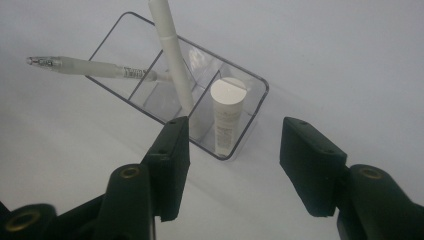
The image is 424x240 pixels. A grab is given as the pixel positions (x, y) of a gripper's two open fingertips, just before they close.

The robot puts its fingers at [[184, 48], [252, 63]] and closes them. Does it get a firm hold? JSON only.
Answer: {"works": false, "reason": "slips"}

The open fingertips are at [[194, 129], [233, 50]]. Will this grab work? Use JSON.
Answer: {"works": true}

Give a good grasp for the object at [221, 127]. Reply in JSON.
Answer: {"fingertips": [[196, 87], [268, 124]]}

